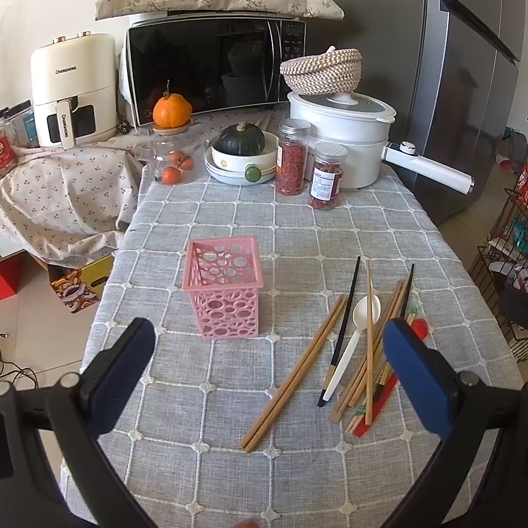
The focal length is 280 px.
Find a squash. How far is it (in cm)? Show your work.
Position in the image: (241, 149)
Edge pixels: (216, 136), (265, 141)
Apparent size = sqrt((265 - 216)^2 + (141 - 136)^2) = 49 px
Actual size ≈ 10.2 cm
Distance = focal length * actual size / apparent size = 280 * 10.2 / 49 = 58.3 cm
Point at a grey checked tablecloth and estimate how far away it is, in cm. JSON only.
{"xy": [280, 230], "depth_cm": 46.8}
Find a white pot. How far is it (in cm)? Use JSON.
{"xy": [345, 140], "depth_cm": 47.7}
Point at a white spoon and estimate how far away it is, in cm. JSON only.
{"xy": [359, 322], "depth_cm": 32.6}
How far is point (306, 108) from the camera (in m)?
0.471
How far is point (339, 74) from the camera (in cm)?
43.7
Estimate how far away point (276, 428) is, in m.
0.234
